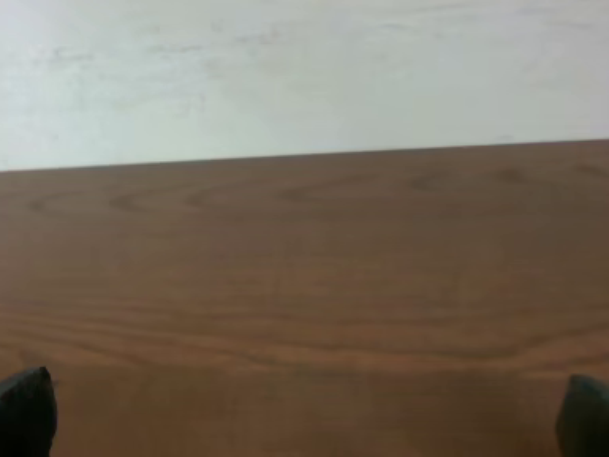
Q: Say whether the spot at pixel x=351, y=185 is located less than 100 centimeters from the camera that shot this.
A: Yes.
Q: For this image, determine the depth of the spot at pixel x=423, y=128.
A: 58.9 centimeters.
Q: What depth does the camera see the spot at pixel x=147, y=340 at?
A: 37.4 centimeters.
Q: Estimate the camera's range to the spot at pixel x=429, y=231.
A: 44.9 centimeters.
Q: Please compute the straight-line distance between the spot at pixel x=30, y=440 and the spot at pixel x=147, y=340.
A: 29.7 centimeters.
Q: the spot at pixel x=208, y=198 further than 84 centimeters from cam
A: No.
